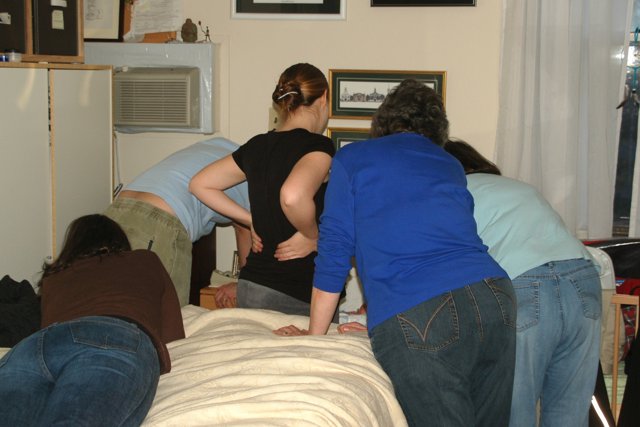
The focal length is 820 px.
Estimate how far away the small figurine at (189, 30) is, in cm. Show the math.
Edge pixels: (189, 18), (189, 42)
True span ~ 10.7 cm
Span in pixels = 42 - 18 = 24 px
Depth = focal length * true span / span in pixels = 820 * 10.7 / 24 = 365.6 cm
